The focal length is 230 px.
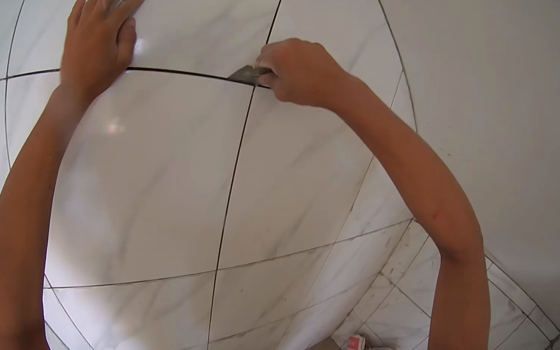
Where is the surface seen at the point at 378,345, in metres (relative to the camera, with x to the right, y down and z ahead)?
(0.639, 1.065, 1.086)

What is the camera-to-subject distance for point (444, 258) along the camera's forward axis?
8.98 inches

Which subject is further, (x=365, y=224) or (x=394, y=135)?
(x=365, y=224)

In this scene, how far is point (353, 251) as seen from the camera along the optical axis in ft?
2.812

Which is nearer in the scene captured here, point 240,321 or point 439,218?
point 439,218

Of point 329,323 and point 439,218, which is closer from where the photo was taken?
point 439,218

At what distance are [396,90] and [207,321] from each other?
84.7 centimetres

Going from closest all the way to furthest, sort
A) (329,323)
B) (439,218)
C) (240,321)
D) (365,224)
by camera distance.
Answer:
(439,218)
(240,321)
(365,224)
(329,323)

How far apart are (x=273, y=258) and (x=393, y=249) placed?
3.141ft

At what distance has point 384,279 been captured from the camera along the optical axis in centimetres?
122.0

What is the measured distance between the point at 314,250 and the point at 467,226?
0.515 meters

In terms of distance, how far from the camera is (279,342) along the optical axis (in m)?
0.970

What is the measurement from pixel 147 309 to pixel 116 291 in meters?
0.109

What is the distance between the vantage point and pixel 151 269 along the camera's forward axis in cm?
38.5

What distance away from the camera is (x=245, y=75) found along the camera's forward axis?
11.97 inches

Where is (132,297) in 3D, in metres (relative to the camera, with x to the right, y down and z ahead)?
(-0.323, 0.257, 0.379)

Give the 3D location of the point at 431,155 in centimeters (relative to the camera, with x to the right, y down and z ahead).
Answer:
(17.1, -2.6, 22.5)

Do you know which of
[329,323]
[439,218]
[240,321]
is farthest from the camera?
[329,323]

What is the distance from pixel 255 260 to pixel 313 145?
12.09 inches

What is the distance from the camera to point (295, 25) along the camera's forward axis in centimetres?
55.6

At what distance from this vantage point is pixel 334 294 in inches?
39.37

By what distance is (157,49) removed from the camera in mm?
249

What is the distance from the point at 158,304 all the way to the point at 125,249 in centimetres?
20.0
